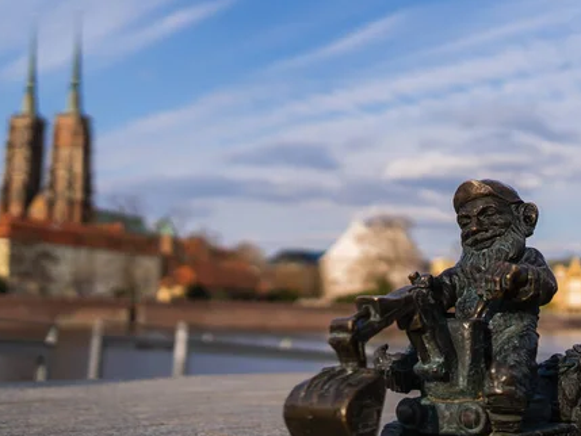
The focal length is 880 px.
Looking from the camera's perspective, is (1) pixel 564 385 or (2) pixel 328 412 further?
(1) pixel 564 385

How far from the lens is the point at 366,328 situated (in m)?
2.84

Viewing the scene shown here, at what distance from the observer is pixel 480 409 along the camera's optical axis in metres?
3.29

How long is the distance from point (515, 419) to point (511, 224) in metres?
0.84

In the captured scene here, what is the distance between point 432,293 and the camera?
3.39 meters

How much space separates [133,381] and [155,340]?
375cm

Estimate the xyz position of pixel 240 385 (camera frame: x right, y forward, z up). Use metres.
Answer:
(-0.47, 8.39, -1.59)

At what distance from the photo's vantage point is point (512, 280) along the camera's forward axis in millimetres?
3371

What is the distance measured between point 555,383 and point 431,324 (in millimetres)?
813

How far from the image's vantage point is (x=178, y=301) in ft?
229

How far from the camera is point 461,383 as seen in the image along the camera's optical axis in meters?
3.35

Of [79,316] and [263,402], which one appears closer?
[263,402]

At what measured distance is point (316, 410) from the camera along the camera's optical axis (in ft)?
8.93

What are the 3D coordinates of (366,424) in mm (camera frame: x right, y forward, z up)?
(237, 2758, -646)

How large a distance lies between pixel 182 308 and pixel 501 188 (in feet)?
213

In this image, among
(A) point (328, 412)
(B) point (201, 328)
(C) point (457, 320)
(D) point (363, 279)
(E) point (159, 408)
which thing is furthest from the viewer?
(D) point (363, 279)

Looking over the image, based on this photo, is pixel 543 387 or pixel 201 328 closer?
pixel 543 387

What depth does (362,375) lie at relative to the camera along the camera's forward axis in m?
2.82

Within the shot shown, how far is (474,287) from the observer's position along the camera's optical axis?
3.59 meters

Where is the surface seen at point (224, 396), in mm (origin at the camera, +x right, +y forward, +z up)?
(-528, 7048, -1419)

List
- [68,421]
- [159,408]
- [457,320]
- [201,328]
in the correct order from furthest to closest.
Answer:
[201,328], [159,408], [68,421], [457,320]

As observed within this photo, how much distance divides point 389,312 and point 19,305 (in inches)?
2575

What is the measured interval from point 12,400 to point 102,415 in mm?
1215
